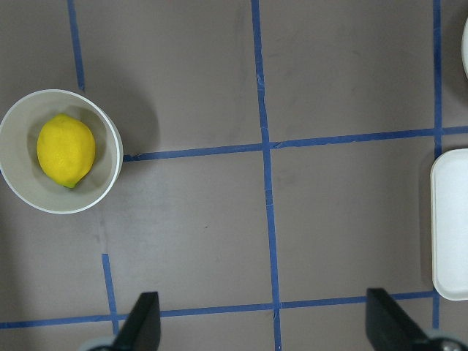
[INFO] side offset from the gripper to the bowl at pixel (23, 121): left 0.280 metres
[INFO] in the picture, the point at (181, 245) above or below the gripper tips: above
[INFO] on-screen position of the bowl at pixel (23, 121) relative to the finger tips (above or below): above
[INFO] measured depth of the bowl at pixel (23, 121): 0.428 metres
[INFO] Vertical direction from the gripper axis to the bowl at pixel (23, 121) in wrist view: up
